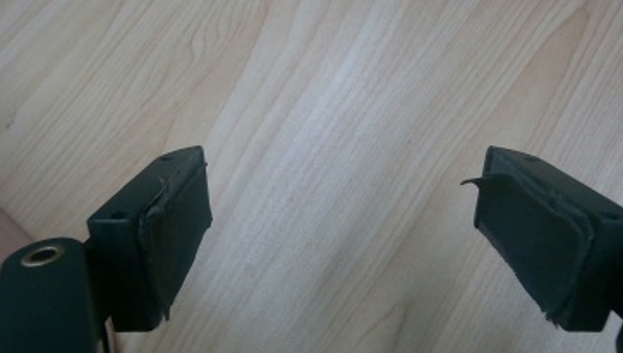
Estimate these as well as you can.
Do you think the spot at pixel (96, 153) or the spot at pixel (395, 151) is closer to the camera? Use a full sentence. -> Depth-wise, of the spot at pixel (96, 153) and the spot at pixel (395, 151), the nearer is the spot at pixel (395, 151).
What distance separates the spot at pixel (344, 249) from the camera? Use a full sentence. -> The spot at pixel (344, 249) is at a depth of 14.2 cm.
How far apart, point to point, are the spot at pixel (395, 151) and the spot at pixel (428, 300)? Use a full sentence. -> In the real scene, the spot at pixel (395, 151) and the spot at pixel (428, 300) are separated by 5.8 cm, point to point.
